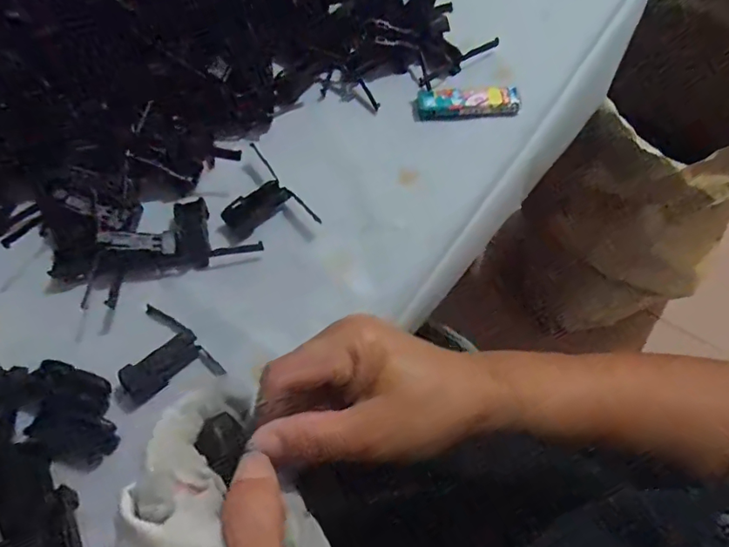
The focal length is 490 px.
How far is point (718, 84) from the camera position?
2.075ft

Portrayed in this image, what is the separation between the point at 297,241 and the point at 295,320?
5.7cm

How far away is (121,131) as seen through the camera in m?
0.354

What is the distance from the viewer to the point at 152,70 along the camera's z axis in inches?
14.23

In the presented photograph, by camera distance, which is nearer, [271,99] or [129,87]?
[129,87]

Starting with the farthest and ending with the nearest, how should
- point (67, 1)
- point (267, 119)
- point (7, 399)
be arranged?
point (267, 119) > point (67, 1) > point (7, 399)

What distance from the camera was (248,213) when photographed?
35.2 centimetres

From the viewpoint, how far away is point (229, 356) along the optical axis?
31.2cm

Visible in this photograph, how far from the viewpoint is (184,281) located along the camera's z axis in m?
0.338

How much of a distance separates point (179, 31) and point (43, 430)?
0.277 meters

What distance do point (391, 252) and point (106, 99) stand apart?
0.723 ft

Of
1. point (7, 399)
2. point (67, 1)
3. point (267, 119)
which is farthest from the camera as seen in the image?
point (267, 119)

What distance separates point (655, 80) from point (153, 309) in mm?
786

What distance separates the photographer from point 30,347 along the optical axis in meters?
0.321

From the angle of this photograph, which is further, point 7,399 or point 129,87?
point 129,87

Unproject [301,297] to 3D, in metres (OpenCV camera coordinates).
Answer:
(-0.041, 0.016, 0.329)

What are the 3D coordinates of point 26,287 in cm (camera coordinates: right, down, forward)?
(-22.2, 0.9, 34.3)

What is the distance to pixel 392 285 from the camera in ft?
1.072

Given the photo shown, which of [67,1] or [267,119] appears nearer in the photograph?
[67,1]

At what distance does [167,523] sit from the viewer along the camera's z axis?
180 millimetres

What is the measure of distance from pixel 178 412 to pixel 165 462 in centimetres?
2.3

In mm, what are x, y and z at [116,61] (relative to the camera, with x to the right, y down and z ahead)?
(-169, -145, 351)

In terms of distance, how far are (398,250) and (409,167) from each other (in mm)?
72
